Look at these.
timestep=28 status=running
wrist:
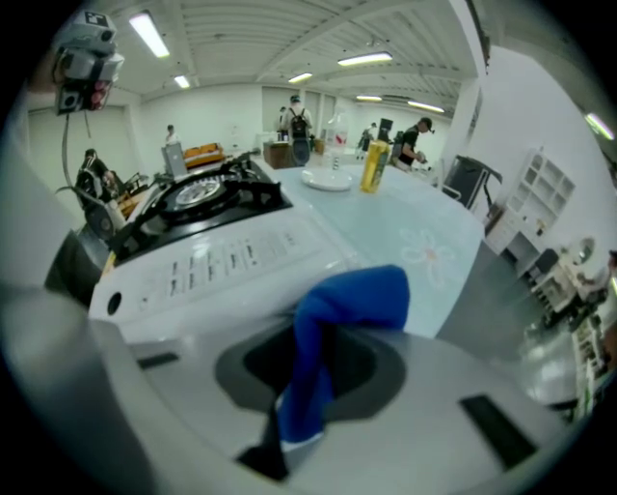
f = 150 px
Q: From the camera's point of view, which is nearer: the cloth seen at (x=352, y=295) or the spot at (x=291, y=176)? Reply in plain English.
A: Depth-wise, of the cloth seen at (x=352, y=295) and the spot at (x=291, y=176), the nearer is the cloth seen at (x=352, y=295).
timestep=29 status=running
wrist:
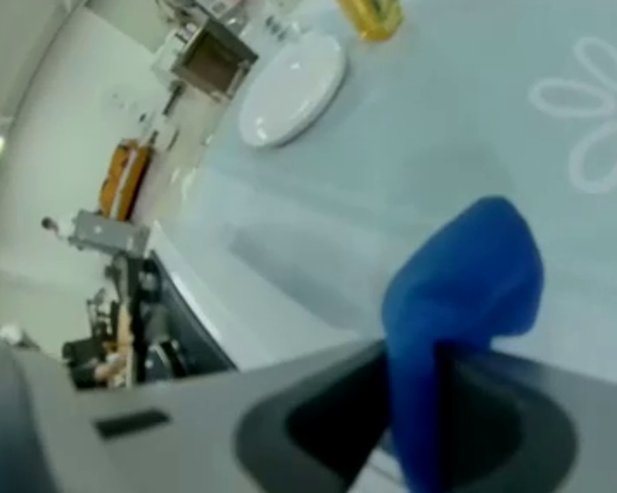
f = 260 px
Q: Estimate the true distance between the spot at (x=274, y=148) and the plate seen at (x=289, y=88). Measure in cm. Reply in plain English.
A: As the crow flies, the spot at (x=274, y=148) to the plate seen at (x=289, y=88) is 6.5cm.
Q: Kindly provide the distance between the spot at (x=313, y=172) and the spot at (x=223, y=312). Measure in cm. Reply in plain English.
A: The distance from the spot at (x=313, y=172) to the spot at (x=223, y=312) is 17.7cm.
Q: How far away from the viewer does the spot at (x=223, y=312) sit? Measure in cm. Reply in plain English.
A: The distance between the camera and the spot at (x=223, y=312) comes out to 29.4cm.
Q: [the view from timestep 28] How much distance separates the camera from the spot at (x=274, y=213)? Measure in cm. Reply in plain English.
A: The range from the camera to the spot at (x=274, y=213) is 13.9cm.
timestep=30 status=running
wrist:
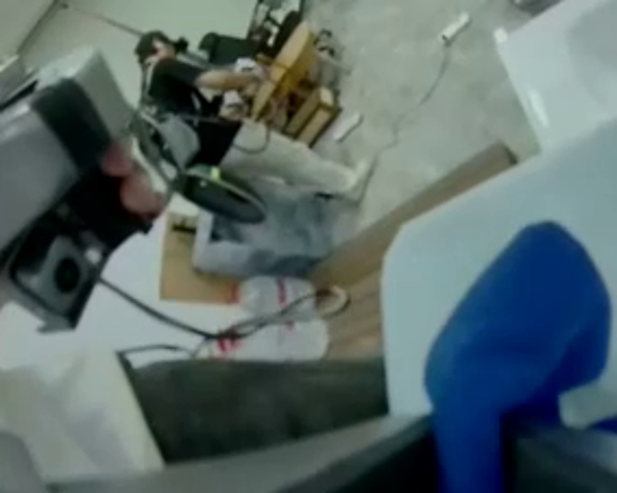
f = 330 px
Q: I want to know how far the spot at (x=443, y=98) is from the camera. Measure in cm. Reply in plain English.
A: The distance from the camera to the spot at (x=443, y=98) is 162.8cm.
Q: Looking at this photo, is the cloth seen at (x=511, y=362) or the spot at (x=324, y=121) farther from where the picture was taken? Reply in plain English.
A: Of the two, the cloth seen at (x=511, y=362) and the spot at (x=324, y=121), the farther is the spot at (x=324, y=121).
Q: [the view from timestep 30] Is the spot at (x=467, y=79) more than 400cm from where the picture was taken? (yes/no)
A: No
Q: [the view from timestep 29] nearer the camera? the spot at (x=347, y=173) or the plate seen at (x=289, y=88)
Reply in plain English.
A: In the comparison between the spot at (x=347, y=173) and the plate seen at (x=289, y=88), the closer to the camera is the spot at (x=347, y=173).
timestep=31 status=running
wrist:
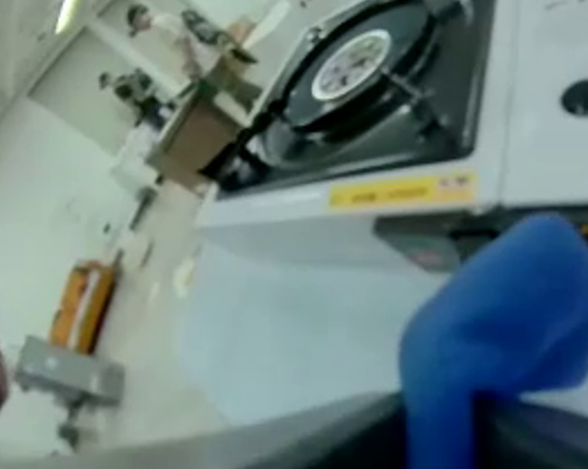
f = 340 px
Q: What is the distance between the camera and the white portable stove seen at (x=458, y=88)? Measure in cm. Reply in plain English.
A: The estimated depth of the white portable stove seen at (x=458, y=88) from the camera is 13.6cm.
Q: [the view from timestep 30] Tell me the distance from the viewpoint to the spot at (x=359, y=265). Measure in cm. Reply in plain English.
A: Seen from the camera, the spot at (x=359, y=265) lies at a depth of 179.4cm.
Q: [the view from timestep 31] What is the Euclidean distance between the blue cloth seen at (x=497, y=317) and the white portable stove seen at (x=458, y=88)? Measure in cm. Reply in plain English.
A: Measured in 3D, the distance from the blue cloth seen at (x=497, y=317) to the white portable stove seen at (x=458, y=88) is 11.2cm.
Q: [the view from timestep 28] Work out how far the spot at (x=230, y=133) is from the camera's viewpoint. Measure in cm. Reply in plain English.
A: From the lens, the spot at (x=230, y=133) is about 388.6cm away.
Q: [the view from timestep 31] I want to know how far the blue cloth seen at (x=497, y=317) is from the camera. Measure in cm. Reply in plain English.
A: From where the picture was taken, the blue cloth seen at (x=497, y=317) is about 8.0cm away.
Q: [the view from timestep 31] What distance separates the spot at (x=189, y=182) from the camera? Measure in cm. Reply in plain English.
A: The spot at (x=189, y=182) has a depth from the camera of 361.8cm.
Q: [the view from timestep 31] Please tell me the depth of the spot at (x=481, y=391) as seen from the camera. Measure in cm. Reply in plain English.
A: The spot at (x=481, y=391) has a depth from the camera of 7.8cm.
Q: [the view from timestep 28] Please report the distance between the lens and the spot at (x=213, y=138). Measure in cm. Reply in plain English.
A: Seen from the camera, the spot at (x=213, y=138) lies at a depth of 365.5cm.
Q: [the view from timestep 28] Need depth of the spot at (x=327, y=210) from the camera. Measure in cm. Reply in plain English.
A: The distance from the camera to the spot at (x=327, y=210) is 30.5cm.
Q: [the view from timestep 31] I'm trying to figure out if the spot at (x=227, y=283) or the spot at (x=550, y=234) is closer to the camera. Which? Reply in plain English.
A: Measured from the camera, the closer of the spot at (x=227, y=283) and the spot at (x=550, y=234) is the spot at (x=550, y=234).
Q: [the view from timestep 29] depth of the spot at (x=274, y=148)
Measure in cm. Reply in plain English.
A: The spot at (x=274, y=148) appears at a camera distance of 27.9cm.
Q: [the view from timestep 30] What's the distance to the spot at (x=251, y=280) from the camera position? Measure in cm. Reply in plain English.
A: The spot at (x=251, y=280) is at a depth of 223.9cm.
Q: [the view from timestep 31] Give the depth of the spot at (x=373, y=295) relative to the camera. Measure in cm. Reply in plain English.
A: The distance from the camera to the spot at (x=373, y=295) is 22.3cm.
